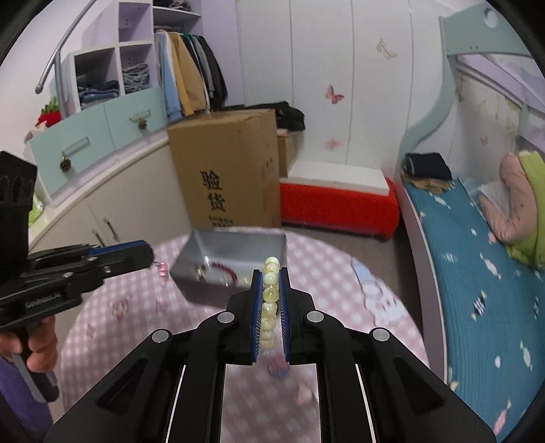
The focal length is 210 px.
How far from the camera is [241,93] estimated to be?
1253mm

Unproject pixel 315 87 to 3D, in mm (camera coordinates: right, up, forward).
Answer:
(306, 919, 1142)

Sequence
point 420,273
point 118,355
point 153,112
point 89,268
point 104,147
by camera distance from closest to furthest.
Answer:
point 89,268
point 118,355
point 104,147
point 420,273
point 153,112

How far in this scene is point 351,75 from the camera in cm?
101.1

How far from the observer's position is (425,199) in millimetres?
953

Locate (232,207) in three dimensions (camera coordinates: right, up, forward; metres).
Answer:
(-0.180, 0.095, 1.025)

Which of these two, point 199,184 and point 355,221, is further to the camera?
point 355,221

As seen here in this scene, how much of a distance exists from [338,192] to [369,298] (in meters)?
1.012

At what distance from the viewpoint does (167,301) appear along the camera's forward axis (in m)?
0.291

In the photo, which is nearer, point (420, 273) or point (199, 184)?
point (420, 273)

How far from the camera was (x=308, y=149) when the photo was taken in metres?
1.445

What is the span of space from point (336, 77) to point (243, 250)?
1.321m

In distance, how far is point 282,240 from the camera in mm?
300

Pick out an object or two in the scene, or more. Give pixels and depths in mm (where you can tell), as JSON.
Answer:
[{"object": "round table", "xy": [324, 273], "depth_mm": 317}, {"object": "blue sheet", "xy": [477, 273]}, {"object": "tall cardboard box", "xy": [225, 170], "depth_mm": 896}, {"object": "pale yellow bead bracelet", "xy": [269, 300]}, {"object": "red storage bench", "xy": [337, 204], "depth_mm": 1239}, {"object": "pink charm", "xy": [162, 269]}]

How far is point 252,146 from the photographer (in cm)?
80.0

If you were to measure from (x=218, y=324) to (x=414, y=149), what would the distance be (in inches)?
62.06

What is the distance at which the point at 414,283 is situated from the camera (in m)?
1.013

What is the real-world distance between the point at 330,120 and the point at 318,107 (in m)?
0.119
